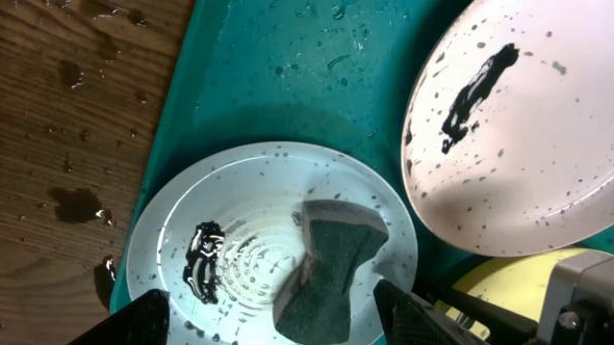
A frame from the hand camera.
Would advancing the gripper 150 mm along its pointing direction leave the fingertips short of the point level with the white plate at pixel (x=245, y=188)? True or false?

False

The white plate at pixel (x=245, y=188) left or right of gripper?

left

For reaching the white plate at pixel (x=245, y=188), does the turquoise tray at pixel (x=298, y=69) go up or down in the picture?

down

